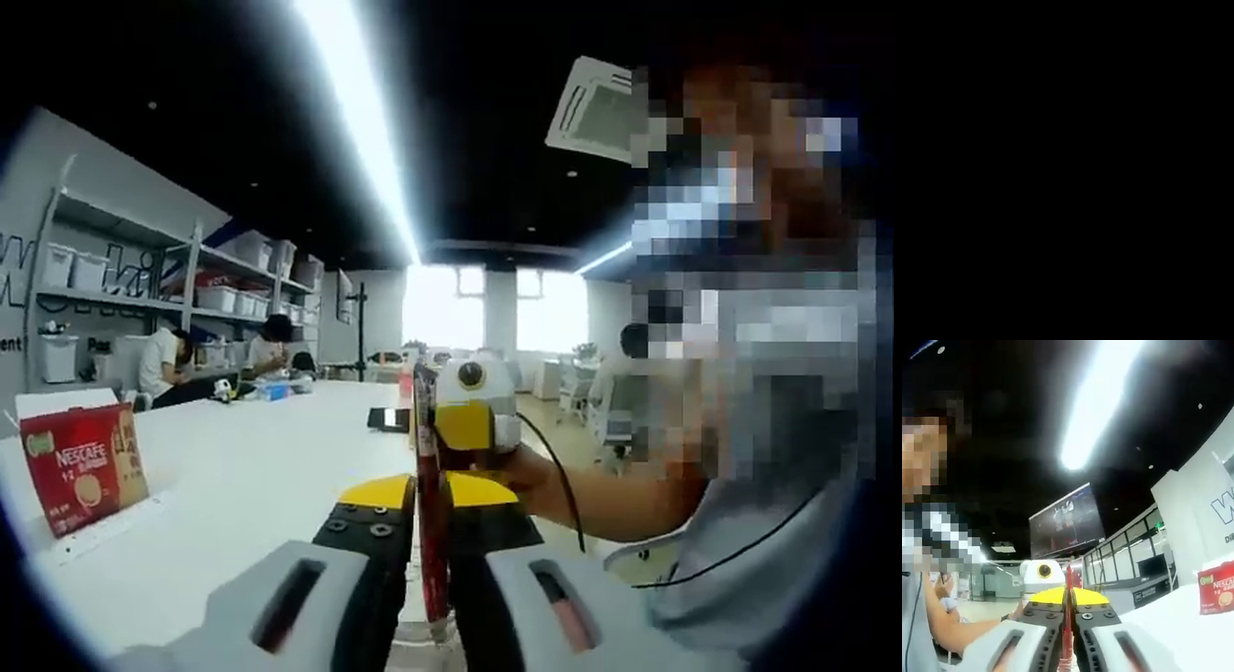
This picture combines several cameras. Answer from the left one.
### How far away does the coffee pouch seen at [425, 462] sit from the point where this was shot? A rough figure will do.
12 cm

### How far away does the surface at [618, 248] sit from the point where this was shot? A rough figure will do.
367 cm

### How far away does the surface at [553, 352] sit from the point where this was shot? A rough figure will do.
499 cm

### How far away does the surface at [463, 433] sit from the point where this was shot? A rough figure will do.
17 cm

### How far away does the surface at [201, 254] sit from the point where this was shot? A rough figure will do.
203 cm

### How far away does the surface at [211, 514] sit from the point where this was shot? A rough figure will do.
30 cm

